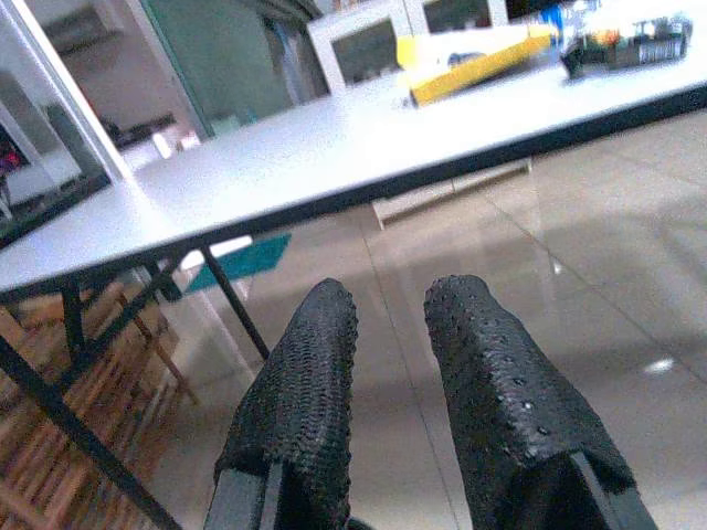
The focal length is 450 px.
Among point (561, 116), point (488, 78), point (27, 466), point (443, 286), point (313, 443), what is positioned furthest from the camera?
point (27, 466)

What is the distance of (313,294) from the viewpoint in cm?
9.7

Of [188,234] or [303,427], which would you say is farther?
[188,234]

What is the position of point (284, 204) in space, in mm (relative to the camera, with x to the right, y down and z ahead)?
(-70, -56, 425)

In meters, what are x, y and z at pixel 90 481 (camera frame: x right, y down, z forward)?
(-0.564, 0.457, 0.941)

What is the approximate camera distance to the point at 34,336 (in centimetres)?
106.3

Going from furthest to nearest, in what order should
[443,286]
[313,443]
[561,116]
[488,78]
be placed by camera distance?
[488,78]
[561,116]
[443,286]
[313,443]

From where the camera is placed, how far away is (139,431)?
3.790 feet

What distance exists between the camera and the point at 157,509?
878 mm

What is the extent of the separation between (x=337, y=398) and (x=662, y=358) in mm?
1104

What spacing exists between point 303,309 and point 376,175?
32.6cm

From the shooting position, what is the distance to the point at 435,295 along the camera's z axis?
98mm

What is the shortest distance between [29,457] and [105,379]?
0.223 metres

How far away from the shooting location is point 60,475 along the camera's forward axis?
2.835 feet

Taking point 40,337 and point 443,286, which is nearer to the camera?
point 443,286

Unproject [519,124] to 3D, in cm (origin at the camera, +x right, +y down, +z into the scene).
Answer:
(13.7, -12.0, 38.4)

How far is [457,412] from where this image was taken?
75 mm

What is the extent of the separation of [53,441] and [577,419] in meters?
1.097

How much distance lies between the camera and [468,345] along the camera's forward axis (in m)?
0.074

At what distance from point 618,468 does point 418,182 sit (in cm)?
35.8

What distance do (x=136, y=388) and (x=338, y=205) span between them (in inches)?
41.77

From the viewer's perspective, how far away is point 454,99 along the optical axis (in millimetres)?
541

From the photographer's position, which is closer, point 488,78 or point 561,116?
point 561,116
